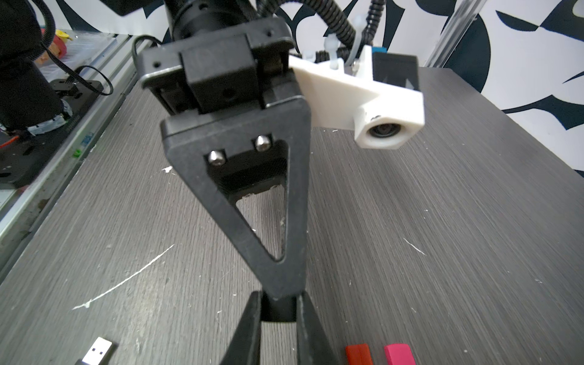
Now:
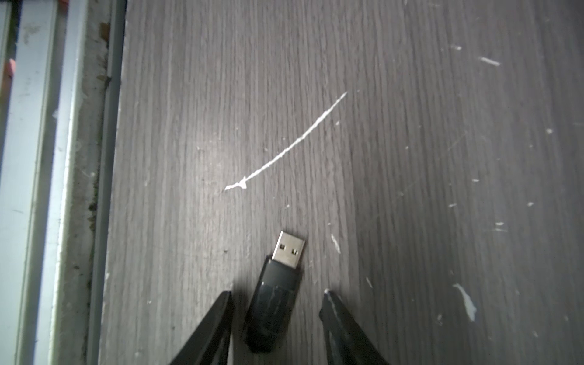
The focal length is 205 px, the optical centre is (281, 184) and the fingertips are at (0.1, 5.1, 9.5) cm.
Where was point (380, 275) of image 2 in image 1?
out of view
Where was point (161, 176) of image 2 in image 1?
[28, 302]
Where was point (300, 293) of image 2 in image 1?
out of view
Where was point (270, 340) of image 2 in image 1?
out of view
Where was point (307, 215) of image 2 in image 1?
[125, 325]
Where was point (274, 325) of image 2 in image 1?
out of view
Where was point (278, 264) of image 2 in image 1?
[85, 363]
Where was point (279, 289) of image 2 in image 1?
out of view
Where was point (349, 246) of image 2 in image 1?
[147, 346]
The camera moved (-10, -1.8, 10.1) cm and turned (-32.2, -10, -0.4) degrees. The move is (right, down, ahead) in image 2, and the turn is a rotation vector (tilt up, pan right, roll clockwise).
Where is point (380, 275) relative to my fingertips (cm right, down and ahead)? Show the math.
In image 1: out of view, so can't triangulate
Depth by eye: about 9.7 cm
Right of the camera: about 4.7 cm
Down from the camera: about 4.0 cm
From the fingertips = (right, down, depth) - fingertips = (4.7, 4.0, 9.7) - (0.1, 5.1, 9.5) = (4.6, -1.1, 0.2) cm
Between the fingers? maybe
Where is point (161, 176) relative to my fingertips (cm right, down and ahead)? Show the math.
In image 1: (28, 302)
Lens distortion: small, but non-square pixels can throw off triangulation
Depth by eye: about 10.9 cm
Right of the camera = (x - centre x) * depth / focal length = (161 - 281) * 10.9 / 205 = -6.4 cm
Down from the camera = (y - centre y) * depth / focal length = (176 - 184) * 10.9 / 205 = -0.4 cm
From the fingertips = (right, down, depth) - fingertips = (-6.4, -0.4, 10.9) - (0.1, 5.1, 9.5) = (-6.5, -5.5, 1.4) cm
Between the fingers? no
